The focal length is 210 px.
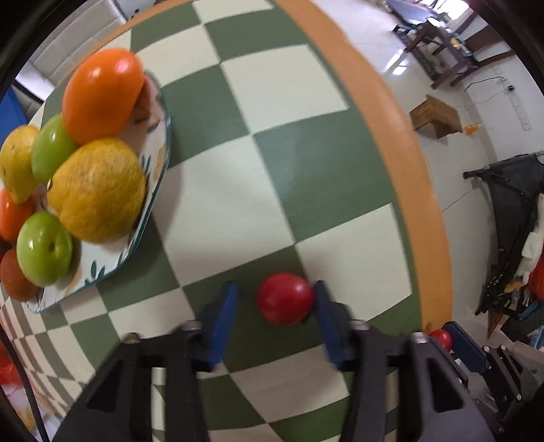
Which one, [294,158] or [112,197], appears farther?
[294,158]

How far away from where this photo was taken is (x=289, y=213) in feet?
0.428

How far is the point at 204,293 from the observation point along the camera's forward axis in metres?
0.129

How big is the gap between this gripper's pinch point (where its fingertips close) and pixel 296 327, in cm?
3.6

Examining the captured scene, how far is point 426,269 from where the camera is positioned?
13.7cm

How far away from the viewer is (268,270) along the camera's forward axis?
13.1 cm

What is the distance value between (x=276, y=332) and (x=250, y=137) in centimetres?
13.3

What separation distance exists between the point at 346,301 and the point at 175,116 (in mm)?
181

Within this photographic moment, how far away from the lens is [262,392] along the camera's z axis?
0.133 metres

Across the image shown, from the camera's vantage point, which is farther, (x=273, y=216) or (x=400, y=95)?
(x=400, y=95)

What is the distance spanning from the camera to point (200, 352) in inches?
2.67

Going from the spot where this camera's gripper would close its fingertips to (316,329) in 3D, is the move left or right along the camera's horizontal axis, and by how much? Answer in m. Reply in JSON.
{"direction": "right", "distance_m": 0.031}

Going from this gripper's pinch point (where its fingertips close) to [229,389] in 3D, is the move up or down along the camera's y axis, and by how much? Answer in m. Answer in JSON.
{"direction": "down", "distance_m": 0.094}

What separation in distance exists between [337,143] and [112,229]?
5.77 inches

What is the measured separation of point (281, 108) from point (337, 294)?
135 millimetres

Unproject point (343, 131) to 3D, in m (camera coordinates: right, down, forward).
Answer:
(0.050, -0.071, 0.131)

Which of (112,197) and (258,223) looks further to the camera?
(258,223)

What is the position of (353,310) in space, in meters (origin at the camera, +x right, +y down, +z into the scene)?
(0.058, 0.058, 0.135)

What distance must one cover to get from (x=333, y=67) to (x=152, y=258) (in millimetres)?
203

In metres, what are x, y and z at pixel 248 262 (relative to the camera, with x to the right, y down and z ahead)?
(-0.016, 0.020, 0.130)

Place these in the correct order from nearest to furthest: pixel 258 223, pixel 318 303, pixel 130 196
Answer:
pixel 130 196 → pixel 318 303 → pixel 258 223

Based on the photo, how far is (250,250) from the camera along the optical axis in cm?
13.0

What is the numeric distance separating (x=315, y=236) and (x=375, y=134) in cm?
9.1

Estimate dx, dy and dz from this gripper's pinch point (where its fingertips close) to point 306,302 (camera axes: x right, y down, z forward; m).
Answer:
(0.019, 0.005, -0.020)

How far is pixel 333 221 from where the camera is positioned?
13.2 cm

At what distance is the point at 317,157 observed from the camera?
0.428 ft

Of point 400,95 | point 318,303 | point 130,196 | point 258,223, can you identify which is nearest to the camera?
point 130,196
